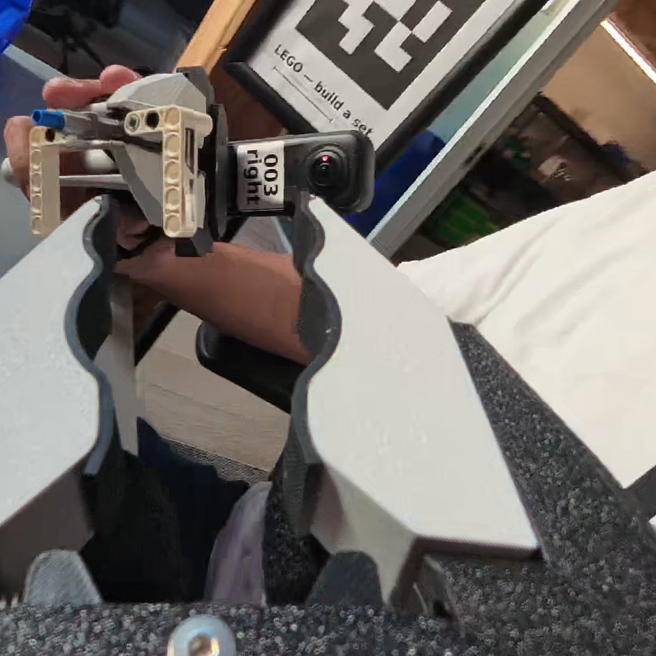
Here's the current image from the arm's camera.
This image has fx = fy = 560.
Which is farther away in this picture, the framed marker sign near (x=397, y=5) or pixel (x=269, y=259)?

the framed marker sign near (x=397, y=5)

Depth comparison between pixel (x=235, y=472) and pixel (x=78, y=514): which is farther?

pixel (x=235, y=472)

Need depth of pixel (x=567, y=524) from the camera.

7.5 cm

